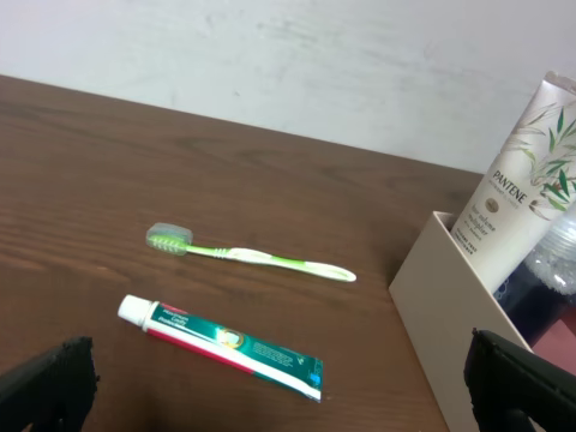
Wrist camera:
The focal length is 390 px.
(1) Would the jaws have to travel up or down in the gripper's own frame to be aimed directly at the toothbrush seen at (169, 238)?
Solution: down
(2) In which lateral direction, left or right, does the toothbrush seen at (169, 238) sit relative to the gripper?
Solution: left
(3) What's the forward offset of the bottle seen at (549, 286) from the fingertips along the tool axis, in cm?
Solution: 13.9
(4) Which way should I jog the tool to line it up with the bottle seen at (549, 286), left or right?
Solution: right
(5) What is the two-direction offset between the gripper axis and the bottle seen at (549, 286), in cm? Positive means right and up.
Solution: [18.3, -8.1]
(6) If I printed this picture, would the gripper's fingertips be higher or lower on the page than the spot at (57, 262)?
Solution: lower
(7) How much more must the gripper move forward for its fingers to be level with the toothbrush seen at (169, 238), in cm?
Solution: 22.0
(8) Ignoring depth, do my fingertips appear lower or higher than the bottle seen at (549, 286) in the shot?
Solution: lower
